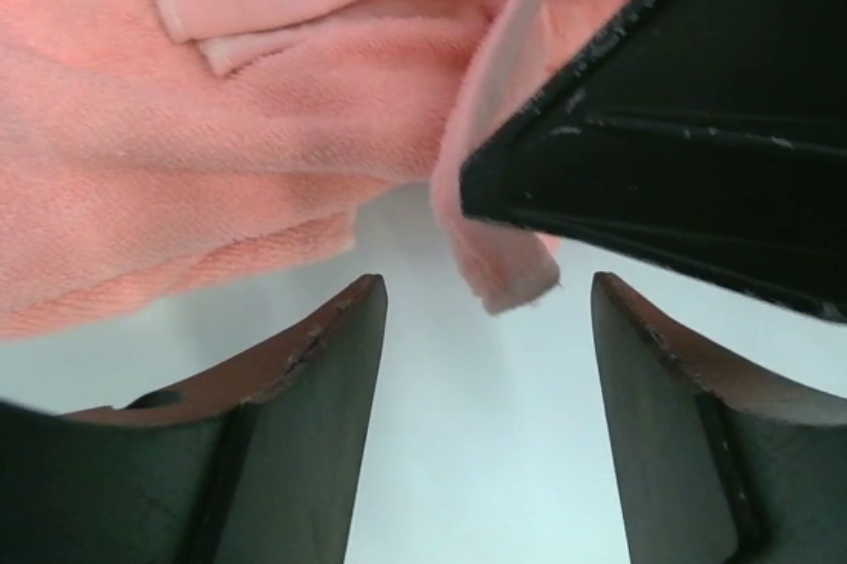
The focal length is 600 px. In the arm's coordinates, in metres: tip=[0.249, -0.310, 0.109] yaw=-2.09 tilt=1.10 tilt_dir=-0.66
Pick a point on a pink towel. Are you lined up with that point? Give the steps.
Pink towel: at (255, 40)
Where the gripper would land, going straight down: (419, 303)
Offset right in the image ≈ -0.063 m
Offset up in the image ≈ 0.082 m
Image right, in the arm's axes = (cos(yaw), sin(yaw)) = (cos(-2.09), sin(-2.09)) = (-0.496, -0.868)
Image up, in the arm's axes = (-sin(yaw), cos(yaw)) = (0.868, -0.496)
Move = offset right × image right + offset up × image up = -0.063 × (-0.496, -0.868) + 0.082 × (0.868, -0.496) = (0.102, 0.014) m
Goal = tip + move = (0.249, -0.310) + (0.102, 0.014) = (0.351, -0.296) m
Distance to move = √(0.102² + 0.014²) = 0.103 m
Lined up (within 0.02 m)? 0.103 ≥ 0.02, so no
